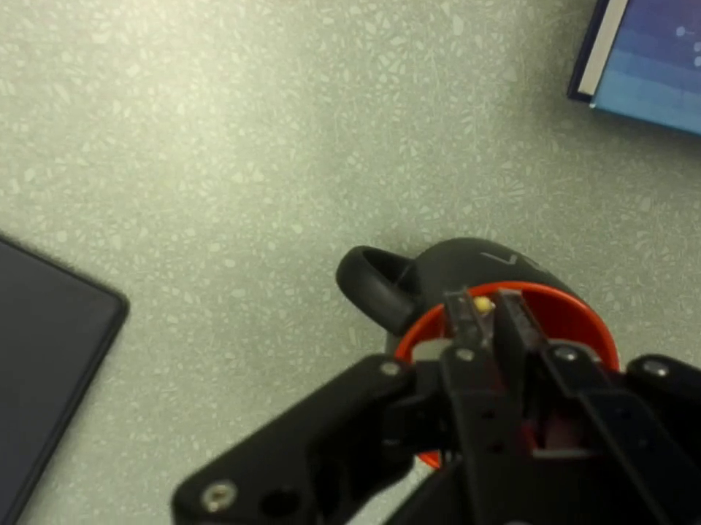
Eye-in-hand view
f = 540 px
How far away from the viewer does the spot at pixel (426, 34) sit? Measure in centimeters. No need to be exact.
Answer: Estimated at 24 centimeters.
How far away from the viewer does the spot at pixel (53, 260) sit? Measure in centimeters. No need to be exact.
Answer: Estimated at 27 centimeters.
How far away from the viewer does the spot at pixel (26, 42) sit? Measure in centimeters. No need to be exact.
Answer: Estimated at 24 centimeters.
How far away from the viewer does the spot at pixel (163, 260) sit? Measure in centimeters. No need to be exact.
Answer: Estimated at 27 centimeters.
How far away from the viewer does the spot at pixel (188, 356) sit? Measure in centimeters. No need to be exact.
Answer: Estimated at 29 centimeters.
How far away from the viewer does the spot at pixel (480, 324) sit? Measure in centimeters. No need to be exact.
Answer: Estimated at 15 centimeters.
